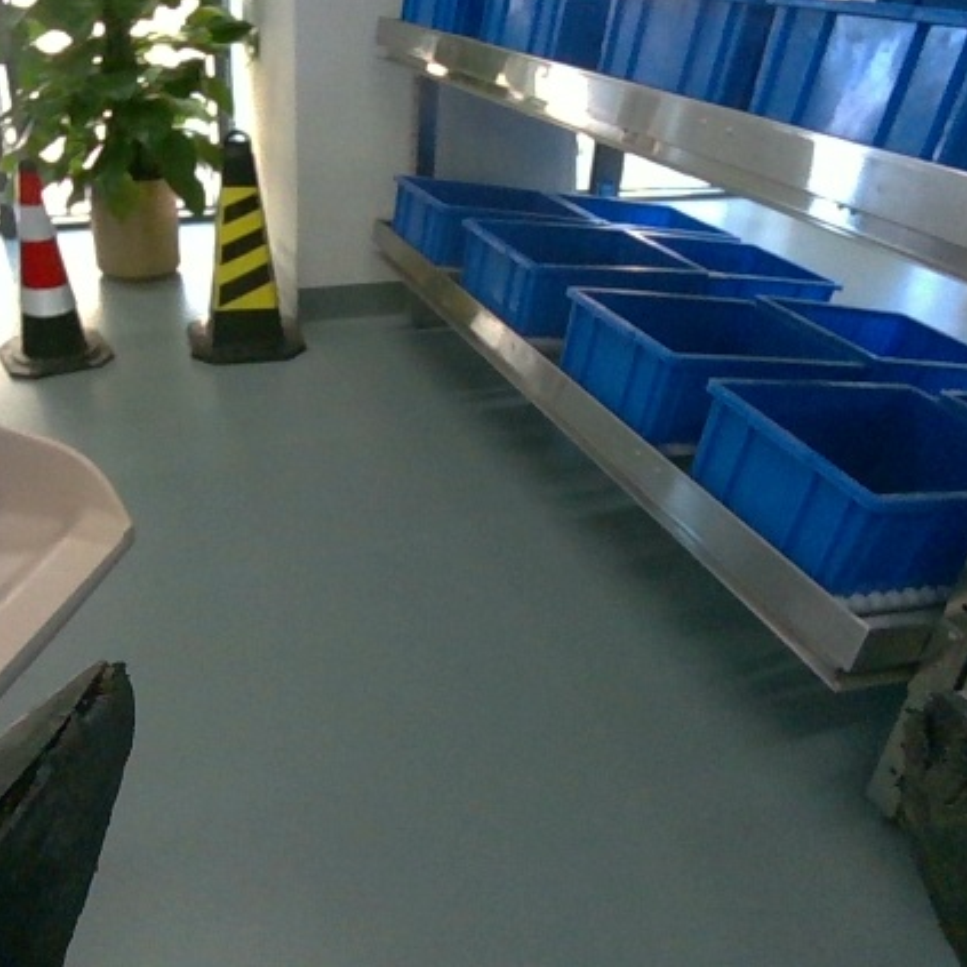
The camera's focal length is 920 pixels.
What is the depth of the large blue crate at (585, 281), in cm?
213.0
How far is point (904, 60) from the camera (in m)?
1.05
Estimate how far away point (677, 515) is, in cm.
149.8
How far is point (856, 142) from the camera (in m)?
1.08
